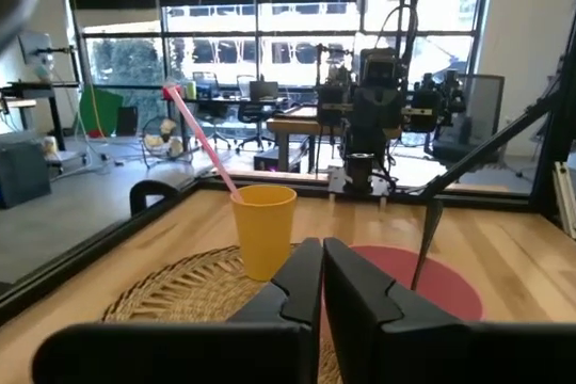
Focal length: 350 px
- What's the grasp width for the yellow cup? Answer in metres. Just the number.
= 0.064
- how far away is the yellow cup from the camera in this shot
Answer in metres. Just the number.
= 0.390
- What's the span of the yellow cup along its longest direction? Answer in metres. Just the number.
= 0.119
